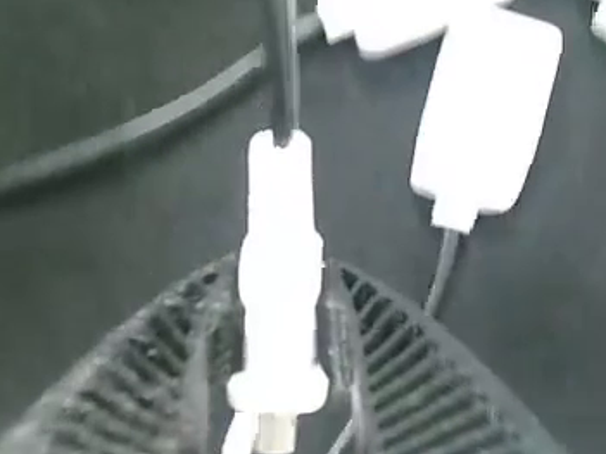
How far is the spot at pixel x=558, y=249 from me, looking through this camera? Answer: 0.226 m.
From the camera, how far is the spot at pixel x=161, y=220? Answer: 0.221 m.
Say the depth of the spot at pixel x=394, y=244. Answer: 0.224 m.
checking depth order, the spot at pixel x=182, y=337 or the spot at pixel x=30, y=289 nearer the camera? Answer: The spot at pixel x=182, y=337.
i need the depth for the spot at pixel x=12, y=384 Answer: 0.216 m.
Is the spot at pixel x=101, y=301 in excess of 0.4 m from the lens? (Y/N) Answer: N.
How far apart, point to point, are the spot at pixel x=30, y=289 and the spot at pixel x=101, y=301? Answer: 0.019 m.
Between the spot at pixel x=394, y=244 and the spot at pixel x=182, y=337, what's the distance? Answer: 0.122 m.
